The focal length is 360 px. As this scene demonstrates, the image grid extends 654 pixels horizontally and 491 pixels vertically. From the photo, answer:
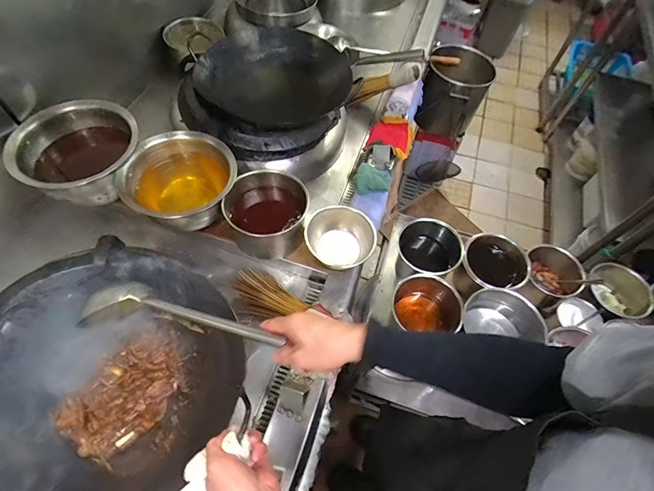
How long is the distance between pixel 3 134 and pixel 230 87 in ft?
1.796

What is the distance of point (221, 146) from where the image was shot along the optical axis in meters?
0.885

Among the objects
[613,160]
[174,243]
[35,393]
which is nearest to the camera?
[35,393]

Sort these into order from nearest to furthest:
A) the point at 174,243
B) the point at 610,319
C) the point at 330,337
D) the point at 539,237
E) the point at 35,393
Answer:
the point at 330,337 → the point at 35,393 → the point at 610,319 → the point at 174,243 → the point at 539,237

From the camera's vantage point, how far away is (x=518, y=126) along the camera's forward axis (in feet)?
7.936

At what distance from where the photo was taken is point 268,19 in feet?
4.381

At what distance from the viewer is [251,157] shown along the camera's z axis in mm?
1008

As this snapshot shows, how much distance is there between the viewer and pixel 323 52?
110.0 cm

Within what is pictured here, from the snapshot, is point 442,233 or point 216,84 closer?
point 442,233

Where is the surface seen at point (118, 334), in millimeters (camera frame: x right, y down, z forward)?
(-412, 176, 714)

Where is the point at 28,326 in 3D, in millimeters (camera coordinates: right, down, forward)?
(-572, 155, 694)

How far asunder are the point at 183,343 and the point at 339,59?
2.845ft

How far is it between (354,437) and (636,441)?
1209 mm

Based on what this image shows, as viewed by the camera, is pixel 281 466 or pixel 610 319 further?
pixel 610 319

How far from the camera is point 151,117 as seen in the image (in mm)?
1218

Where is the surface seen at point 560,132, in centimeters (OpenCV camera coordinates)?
(135.6, -65.6, 209.9)

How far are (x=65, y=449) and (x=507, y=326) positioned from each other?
909mm

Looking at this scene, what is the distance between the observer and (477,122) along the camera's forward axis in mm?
2259

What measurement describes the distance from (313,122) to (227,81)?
0.901 ft

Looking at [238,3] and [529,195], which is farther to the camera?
[529,195]

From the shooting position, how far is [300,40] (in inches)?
44.68

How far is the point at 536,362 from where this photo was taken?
43.6cm

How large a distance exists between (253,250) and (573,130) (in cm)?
199.9
